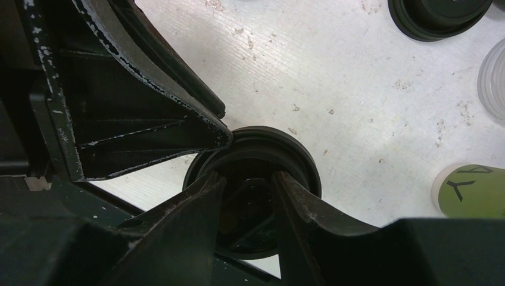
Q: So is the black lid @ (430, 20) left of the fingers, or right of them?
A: right
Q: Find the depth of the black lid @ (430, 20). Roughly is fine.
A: about 23 cm
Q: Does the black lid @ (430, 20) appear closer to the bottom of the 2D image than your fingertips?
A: no
